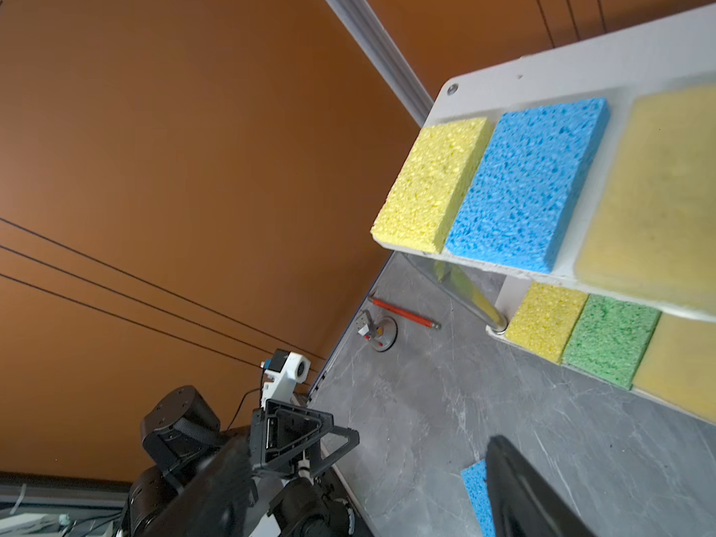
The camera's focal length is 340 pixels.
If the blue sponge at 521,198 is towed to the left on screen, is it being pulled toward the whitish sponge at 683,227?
No.

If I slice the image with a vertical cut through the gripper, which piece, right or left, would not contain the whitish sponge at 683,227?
Left.

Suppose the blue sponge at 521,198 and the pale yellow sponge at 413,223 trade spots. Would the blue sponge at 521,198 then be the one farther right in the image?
No.

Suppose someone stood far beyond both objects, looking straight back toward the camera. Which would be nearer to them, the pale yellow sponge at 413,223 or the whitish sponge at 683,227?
The pale yellow sponge.

